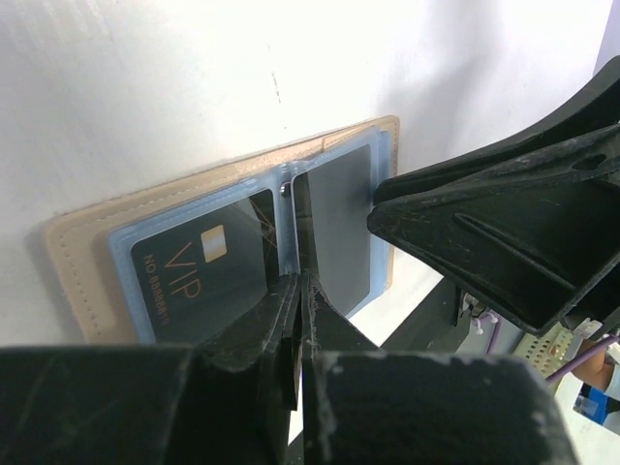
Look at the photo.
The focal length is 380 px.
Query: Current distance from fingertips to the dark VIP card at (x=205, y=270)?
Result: approximately 39 mm
